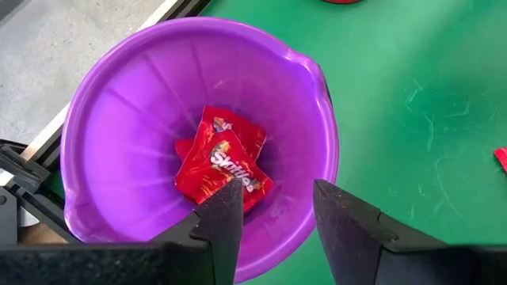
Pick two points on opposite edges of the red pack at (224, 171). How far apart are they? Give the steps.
Actual size ≈ 7.8 cm
Edges: (188, 155), (267, 191)
Size in the image = sqrt((267 - 188)^2 + (191 - 155)^2) = 87 px
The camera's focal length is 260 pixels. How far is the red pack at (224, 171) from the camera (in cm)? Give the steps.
Distance from the camera = focal length * actual size / size in the image = 260 * 7.8 / 87 = 23.3 cm
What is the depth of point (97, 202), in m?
0.15
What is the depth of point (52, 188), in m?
0.26
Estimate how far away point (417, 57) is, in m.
0.33
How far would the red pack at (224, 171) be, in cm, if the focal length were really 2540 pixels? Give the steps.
Distance from the camera = focal length * actual size / size in the image = 2540 * 7.8 / 87 = 227.7 cm
